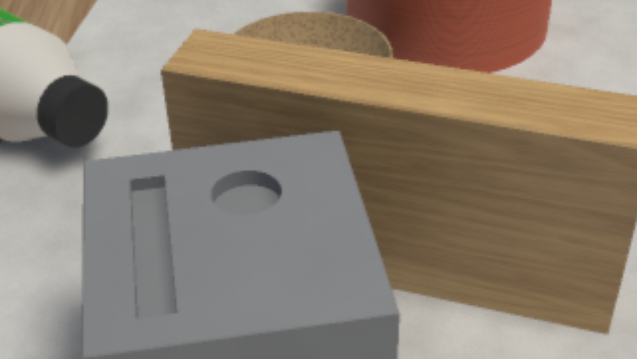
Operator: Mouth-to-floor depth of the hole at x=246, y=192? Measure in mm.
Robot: 6 millimeters.
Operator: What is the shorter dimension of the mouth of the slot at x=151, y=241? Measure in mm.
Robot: 11 millimeters.
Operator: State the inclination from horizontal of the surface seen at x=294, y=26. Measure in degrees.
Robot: 63 deg.
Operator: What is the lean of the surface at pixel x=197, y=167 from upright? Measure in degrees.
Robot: 90 deg.
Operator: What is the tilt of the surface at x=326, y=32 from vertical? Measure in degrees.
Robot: 29 deg.
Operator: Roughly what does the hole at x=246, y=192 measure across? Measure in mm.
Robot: 23 millimeters.
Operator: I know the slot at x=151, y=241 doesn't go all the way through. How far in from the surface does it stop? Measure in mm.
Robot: 5 millimeters.
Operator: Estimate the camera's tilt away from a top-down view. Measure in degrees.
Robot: 52 deg.
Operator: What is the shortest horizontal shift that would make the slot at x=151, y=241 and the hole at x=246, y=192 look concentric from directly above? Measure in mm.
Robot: 36 millimeters.
